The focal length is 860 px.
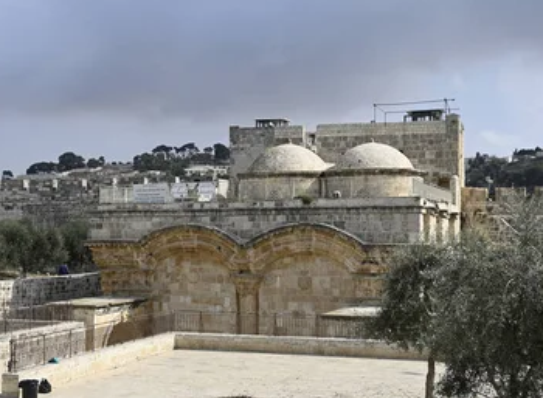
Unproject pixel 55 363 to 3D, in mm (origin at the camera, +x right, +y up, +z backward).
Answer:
(-3837, -2923, -15014)

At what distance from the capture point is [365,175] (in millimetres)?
24570

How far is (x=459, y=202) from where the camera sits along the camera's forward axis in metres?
29.7

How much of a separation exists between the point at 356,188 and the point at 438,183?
19.8 ft

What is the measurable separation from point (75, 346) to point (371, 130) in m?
15.7

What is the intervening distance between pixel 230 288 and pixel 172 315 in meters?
1.79

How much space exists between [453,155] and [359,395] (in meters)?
16.9

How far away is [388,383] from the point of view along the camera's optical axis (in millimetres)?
15740

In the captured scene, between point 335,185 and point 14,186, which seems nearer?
point 335,185

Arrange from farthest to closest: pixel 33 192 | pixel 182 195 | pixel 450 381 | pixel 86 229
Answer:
pixel 33 192 > pixel 86 229 > pixel 182 195 > pixel 450 381

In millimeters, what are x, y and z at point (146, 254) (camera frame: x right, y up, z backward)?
(-3630, -1626, -24877)

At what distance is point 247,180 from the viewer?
2693 centimetres

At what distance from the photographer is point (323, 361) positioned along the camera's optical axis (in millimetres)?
18144

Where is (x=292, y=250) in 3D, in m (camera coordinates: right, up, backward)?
(0.55, -1.37, -23.16)

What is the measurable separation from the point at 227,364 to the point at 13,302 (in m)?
11.8

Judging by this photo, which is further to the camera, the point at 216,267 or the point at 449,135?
the point at 449,135

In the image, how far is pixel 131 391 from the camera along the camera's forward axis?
1458 cm

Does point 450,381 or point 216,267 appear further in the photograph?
point 216,267

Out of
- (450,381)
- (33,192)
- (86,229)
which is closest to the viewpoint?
(450,381)

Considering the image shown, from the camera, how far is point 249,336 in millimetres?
19580

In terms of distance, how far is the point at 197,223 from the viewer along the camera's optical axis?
24.4 meters

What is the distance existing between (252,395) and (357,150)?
1243 cm

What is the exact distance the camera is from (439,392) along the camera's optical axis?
872cm
